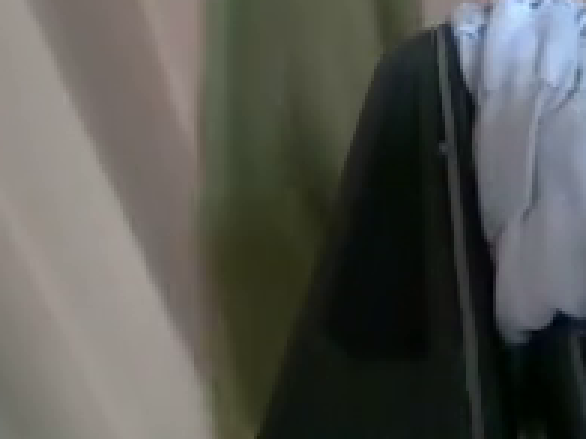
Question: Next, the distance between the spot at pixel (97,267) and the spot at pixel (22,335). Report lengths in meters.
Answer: approx. 0.102 m

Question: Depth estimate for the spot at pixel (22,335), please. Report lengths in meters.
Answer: approx. 0.817 m

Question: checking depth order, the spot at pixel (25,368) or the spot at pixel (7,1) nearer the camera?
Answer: the spot at pixel (7,1)

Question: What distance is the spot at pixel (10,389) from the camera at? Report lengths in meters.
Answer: approx. 0.832 m

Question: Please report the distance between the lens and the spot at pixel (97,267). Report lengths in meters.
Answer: approx. 0.765 m

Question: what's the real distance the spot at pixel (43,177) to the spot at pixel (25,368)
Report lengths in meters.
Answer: approx. 0.207 m

